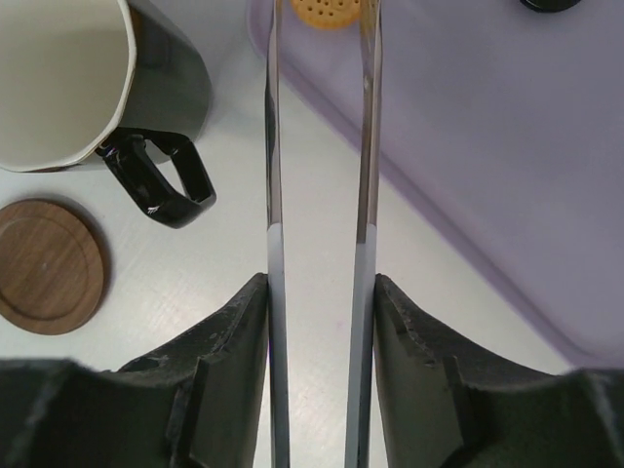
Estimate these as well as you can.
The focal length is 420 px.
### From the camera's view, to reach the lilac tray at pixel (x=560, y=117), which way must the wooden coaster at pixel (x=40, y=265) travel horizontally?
right

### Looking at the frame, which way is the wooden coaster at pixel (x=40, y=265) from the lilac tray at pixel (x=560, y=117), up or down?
down

